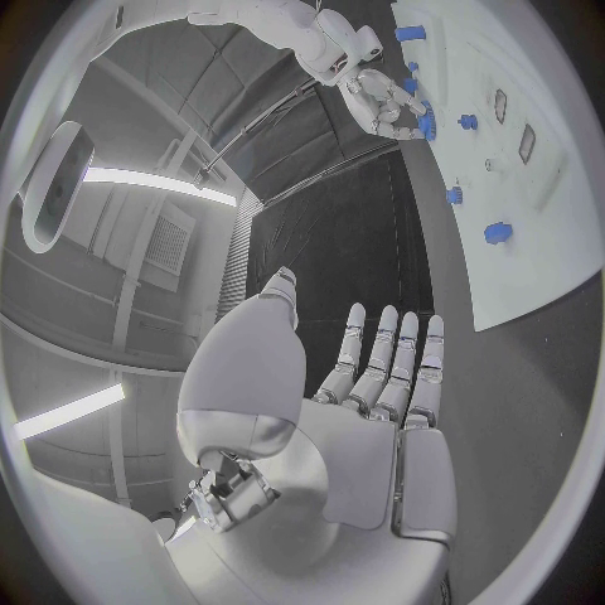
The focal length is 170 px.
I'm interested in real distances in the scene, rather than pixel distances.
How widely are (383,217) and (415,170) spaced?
1.258 feet

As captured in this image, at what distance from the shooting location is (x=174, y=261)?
1889 mm

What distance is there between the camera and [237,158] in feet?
3.590

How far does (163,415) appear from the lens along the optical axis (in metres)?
1.480

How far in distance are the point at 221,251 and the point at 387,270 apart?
2.047 meters

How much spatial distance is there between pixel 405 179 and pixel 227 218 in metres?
2.079

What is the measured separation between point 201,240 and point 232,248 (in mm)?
770

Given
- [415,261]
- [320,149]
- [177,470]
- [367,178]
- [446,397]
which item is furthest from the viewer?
[177,470]

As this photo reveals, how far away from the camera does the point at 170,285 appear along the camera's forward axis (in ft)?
6.160

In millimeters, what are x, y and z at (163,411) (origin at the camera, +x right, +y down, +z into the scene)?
(-1681, 1027, 1489)

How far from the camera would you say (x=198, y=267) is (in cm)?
207.9

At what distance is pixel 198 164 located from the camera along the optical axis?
208.7 cm

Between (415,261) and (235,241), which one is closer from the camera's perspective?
(415,261)

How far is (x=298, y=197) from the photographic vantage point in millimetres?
1191

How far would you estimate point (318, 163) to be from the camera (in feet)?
3.705

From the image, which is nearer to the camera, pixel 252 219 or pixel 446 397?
pixel 446 397

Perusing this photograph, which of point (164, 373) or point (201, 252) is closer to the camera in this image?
point (164, 373)

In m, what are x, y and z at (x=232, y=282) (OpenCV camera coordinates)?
(-0.729, -0.172, 1.655)

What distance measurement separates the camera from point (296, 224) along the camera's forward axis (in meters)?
1.154

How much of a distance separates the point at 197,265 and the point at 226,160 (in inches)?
54.26

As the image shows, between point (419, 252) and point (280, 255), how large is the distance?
893mm

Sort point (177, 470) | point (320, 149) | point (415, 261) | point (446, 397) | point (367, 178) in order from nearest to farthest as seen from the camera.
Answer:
point (446, 397) → point (415, 261) → point (367, 178) → point (320, 149) → point (177, 470)

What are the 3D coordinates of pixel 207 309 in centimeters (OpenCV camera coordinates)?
(-129.0, 5.7, 208.0)
